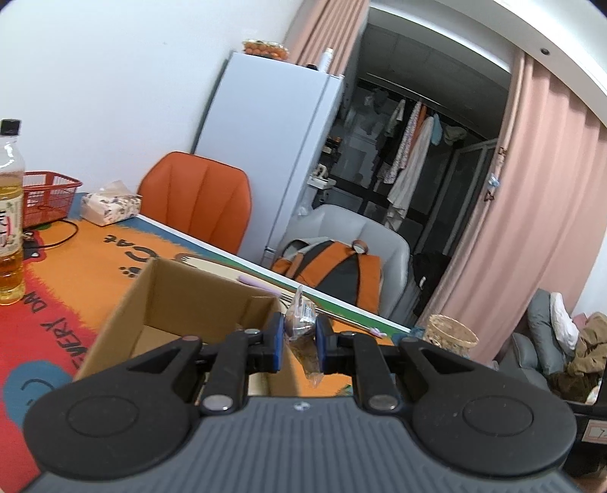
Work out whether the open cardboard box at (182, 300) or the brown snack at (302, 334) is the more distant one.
The open cardboard box
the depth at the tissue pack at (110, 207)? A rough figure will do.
About 21 inches
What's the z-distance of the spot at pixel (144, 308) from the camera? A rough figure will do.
About 12 inches
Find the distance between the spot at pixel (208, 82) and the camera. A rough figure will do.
About 42 inches
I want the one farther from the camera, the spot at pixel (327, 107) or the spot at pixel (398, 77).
The spot at pixel (398, 77)
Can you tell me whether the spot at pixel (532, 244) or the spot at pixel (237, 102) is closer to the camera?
The spot at pixel (237, 102)
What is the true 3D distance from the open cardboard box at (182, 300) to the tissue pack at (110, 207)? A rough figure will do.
About 15 inches
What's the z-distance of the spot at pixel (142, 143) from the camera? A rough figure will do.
About 34 inches
